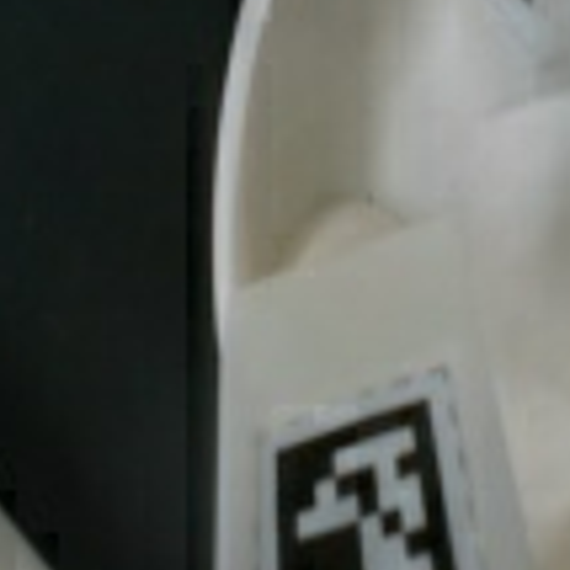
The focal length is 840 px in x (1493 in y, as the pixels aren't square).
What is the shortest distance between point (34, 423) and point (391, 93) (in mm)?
78

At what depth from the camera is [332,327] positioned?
118mm

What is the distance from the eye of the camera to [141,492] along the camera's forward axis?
0.166 m

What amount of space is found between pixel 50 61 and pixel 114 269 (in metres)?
0.024

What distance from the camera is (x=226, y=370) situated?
0.119 meters

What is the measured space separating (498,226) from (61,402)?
8.4 centimetres

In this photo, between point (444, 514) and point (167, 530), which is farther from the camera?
point (167, 530)

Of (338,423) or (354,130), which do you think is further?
(354,130)

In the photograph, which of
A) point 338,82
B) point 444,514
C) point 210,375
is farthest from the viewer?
point 210,375

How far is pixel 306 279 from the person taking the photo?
0.410ft

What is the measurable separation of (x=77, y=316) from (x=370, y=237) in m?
0.057

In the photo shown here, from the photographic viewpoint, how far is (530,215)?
0.477ft

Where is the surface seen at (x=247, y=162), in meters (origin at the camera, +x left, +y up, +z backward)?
(0.006, 0.010, -0.127)

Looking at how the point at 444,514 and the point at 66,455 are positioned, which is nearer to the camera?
the point at 444,514

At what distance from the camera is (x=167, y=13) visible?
5.85 inches

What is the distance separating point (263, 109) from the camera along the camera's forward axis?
13.0cm

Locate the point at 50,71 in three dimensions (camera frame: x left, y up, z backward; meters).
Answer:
(0.042, 0.021, -0.151)

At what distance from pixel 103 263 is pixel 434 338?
71 mm

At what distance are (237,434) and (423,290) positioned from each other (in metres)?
0.028

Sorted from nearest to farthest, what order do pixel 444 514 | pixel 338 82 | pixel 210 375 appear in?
pixel 444 514 → pixel 338 82 → pixel 210 375

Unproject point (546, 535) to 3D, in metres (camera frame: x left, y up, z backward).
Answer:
(-0.048, -0.026, -0.154)

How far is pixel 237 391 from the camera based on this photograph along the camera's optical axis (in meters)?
0.116

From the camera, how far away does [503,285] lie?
0.484ft
